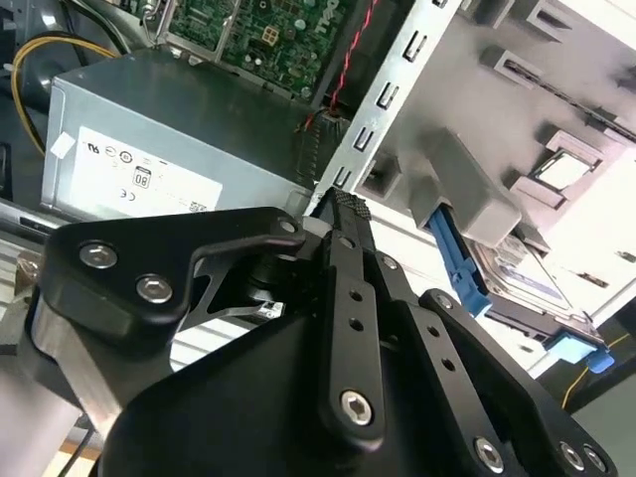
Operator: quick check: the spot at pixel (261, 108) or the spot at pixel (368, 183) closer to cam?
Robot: The spot at pixel (261, 108), it seems.
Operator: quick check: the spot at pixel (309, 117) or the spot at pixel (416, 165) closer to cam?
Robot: The spot at pixel (309, 117), it seems.
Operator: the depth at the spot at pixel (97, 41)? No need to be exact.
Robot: 314 mm from the camera.
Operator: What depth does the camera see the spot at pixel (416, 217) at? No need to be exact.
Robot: Depth: 362 mm.
